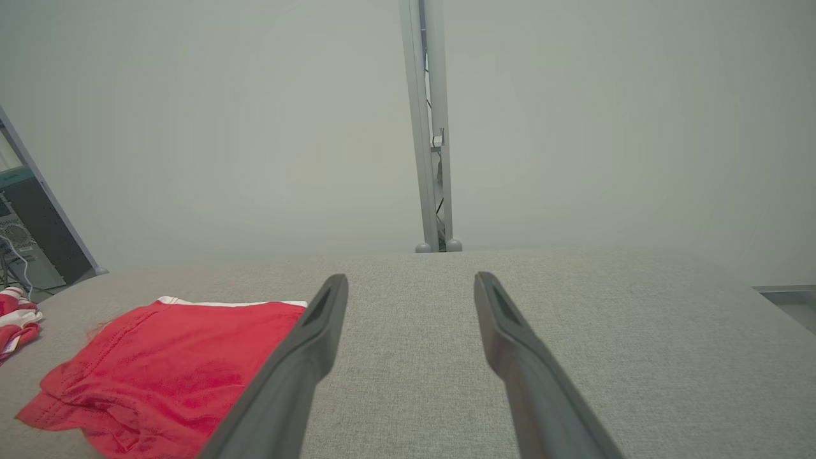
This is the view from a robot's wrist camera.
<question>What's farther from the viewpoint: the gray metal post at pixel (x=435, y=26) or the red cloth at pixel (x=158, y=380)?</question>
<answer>the gray metal post</answer>
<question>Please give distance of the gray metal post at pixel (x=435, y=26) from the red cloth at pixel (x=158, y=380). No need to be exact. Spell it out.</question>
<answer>six hundred sixty-six millimetres</answer>
